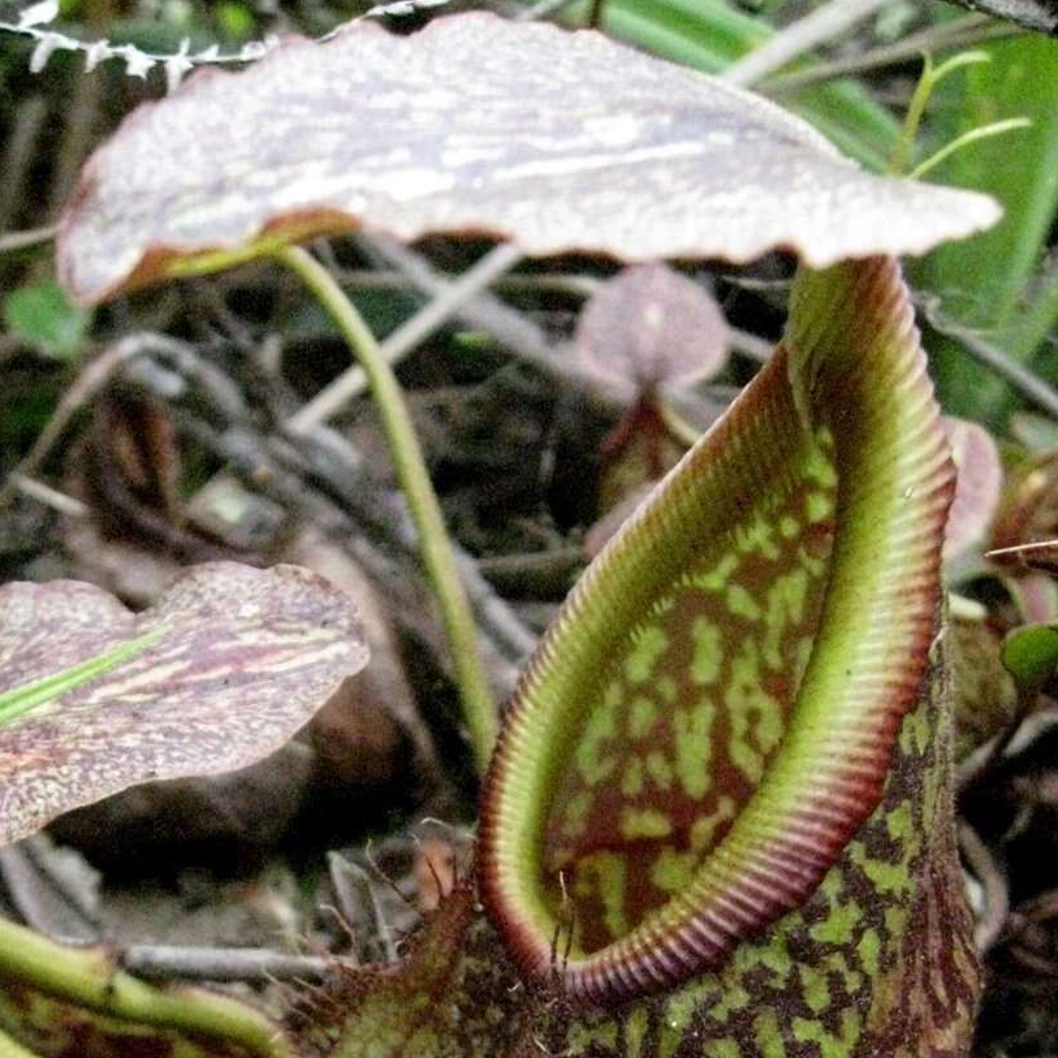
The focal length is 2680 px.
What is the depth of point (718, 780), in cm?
30.0
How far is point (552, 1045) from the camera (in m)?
0.270
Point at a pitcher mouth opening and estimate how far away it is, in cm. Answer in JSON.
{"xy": [729, 665], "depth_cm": 29.2}
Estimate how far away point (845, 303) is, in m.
0.246
